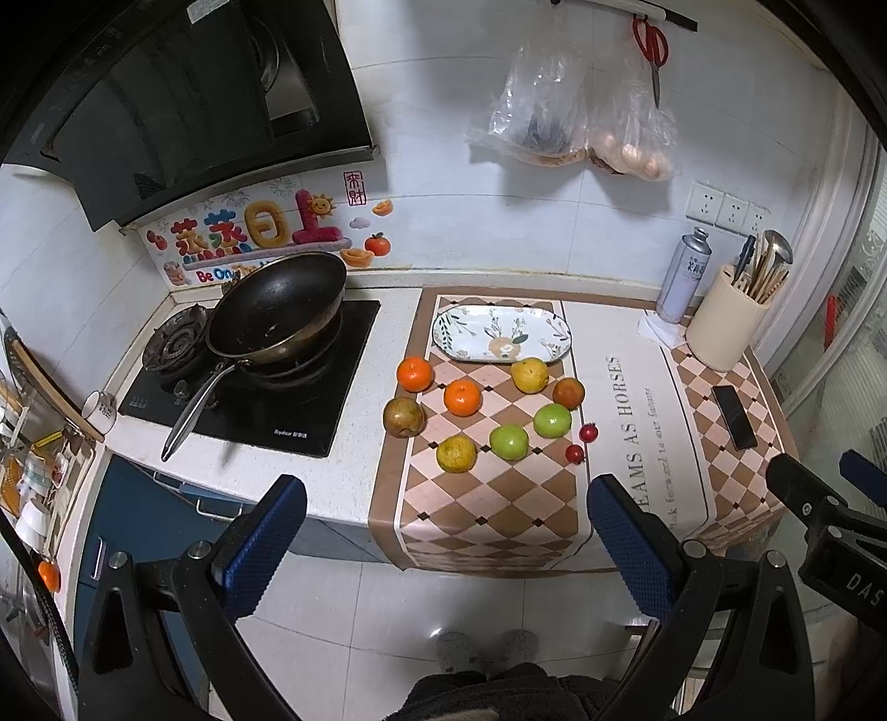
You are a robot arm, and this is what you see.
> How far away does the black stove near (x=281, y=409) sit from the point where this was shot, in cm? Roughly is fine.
59 cm
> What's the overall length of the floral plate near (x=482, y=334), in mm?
279 mm
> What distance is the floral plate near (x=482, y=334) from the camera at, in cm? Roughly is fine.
69 cm
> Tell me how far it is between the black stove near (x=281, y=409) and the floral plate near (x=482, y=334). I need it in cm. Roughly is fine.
42 cm
